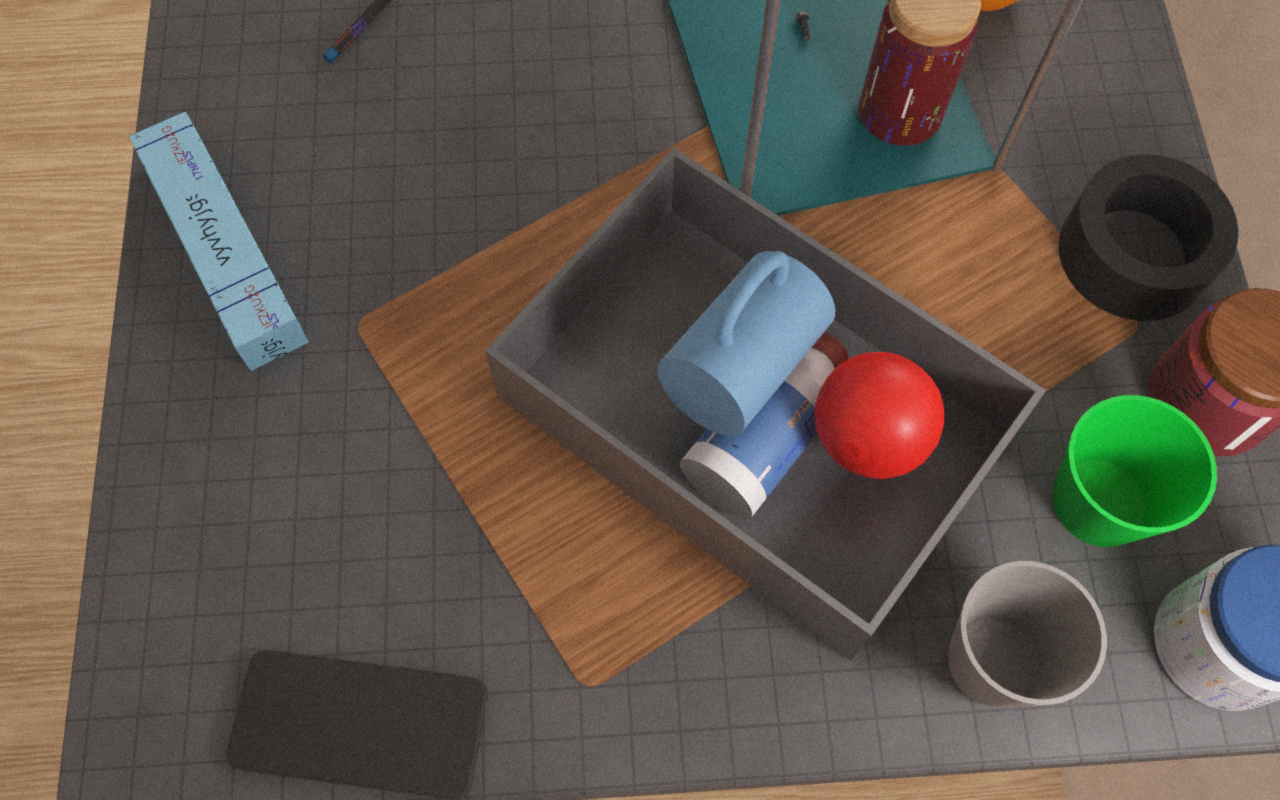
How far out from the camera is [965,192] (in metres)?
0.93

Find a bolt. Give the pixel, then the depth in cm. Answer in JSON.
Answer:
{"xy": [803, 24], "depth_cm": 97.4}

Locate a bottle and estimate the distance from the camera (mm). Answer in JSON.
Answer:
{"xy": [765, 439], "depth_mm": 782}

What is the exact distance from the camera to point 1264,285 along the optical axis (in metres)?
1.08

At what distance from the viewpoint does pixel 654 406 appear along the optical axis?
2.799ft

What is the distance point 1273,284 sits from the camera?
41.82 inches

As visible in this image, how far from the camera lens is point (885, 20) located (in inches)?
33.29

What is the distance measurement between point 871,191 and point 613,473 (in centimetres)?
30.1

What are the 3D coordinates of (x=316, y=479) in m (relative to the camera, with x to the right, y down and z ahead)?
(-0.221, 0.054, 0.836)

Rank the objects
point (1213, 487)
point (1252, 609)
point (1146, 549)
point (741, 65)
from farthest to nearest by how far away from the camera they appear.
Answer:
point (741, 65) > point (1146, 549) > point (1213, 487) > point (1252, 609)

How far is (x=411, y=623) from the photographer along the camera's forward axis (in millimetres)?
797

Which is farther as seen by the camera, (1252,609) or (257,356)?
(257,356)

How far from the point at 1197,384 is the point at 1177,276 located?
0.307ft

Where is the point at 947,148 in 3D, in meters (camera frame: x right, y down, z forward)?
(0.235, -0.193, 0.936)

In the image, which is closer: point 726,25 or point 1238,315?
point 1238,315

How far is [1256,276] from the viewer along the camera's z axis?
108.9 cm

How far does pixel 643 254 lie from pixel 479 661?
31.7cm

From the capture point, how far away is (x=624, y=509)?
0.83m

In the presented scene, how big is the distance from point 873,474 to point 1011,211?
0.28m
